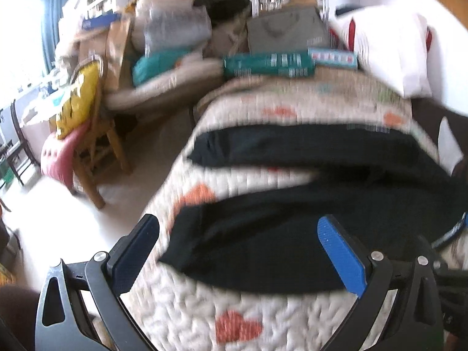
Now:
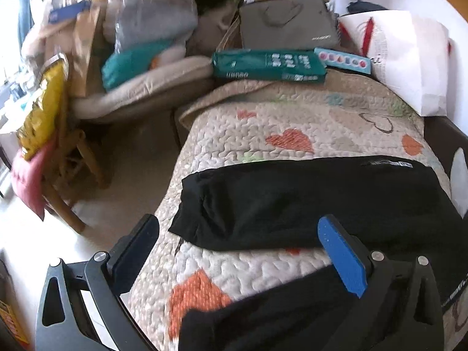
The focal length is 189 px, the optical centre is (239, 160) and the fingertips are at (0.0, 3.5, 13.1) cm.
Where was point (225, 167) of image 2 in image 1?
[227, 126]
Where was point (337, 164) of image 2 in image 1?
[316, 128]
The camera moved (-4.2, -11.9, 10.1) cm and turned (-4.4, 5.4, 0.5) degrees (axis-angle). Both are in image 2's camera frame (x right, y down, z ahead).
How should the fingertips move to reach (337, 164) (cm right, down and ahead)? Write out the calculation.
Same point in image 1: (316, 128)
Lens distortion: too large to triangulate
Depth: about 30.6 cm
Right of the camera: about 17.6 cm
Down from the camera: about 0.7 cm
Offset = (right, down, depth) - fingertips = (17.6, 0.7, 30.6) - (0.0, 3.5, 13.1) = (17.6, -2.8, 17.5) cm
Between the fingers? no
